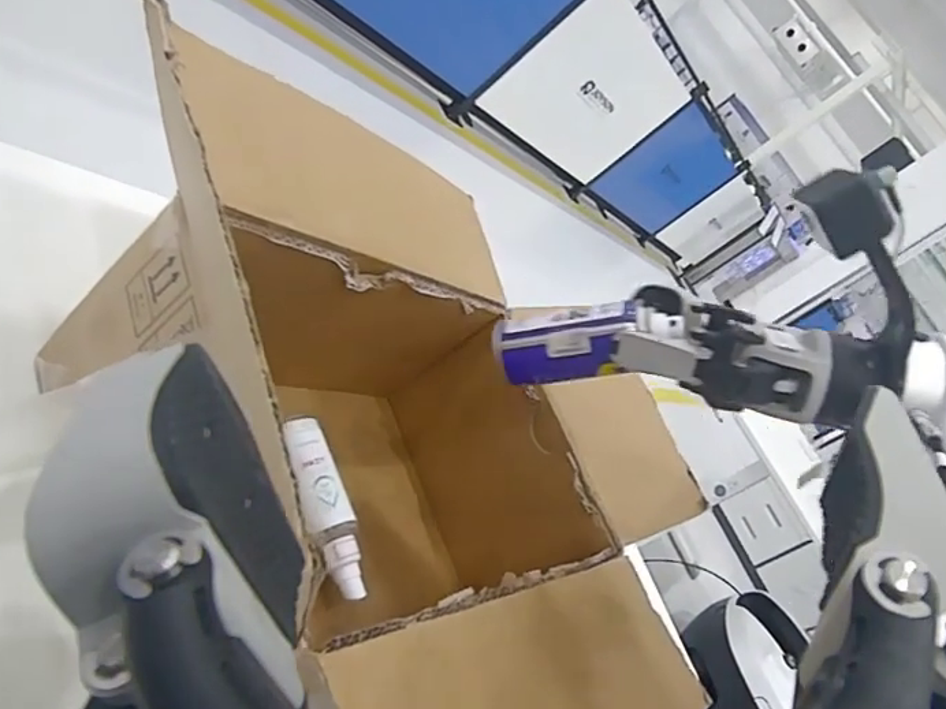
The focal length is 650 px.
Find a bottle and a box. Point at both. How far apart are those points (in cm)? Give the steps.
Bottle: at (327, 503), depth ≈ 46.0 cm
Box: at (414, 461), depth ≈ 60.8 cm
Gap across the image ≈ 3.7 cm
Depth gap = 60.8 - 46.0 = 14.8 cm
Straight-line distance = √(gap across the image² + depth gap²) = √(3.7² + 14.8²) = 15.3 cm
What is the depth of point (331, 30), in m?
2.581
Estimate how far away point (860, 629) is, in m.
0.079
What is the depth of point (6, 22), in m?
1.353
